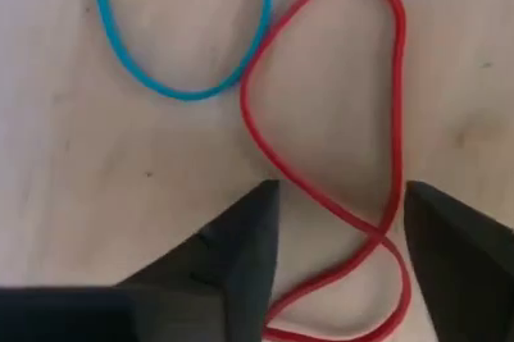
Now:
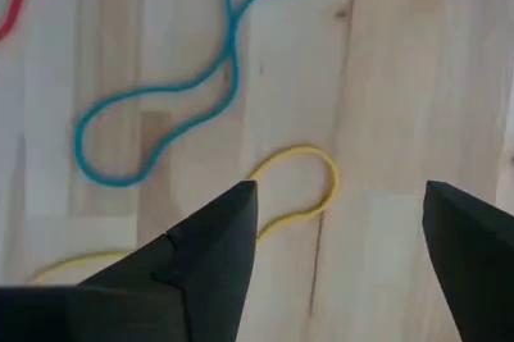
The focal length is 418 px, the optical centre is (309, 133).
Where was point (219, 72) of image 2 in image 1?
out of view
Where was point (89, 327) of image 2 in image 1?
on the gripper
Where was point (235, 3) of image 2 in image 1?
out of view
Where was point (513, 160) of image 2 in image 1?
out of view
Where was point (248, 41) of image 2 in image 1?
out of view
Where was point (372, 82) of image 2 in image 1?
out of view
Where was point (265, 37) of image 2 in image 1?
out of view
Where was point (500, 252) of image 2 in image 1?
on the gripper
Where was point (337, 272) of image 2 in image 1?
out of view
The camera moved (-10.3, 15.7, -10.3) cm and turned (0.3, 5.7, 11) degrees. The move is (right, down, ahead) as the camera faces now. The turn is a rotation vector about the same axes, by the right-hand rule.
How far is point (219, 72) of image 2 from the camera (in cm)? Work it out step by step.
Match in image 1: out of view, so can't triangulate
Estimated depth ≈ 17.9 cm
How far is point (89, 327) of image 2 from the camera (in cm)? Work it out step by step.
Match in image 1: it moves with the camera, so can't triangulate
Estimated depth ≈ 3.7 cm
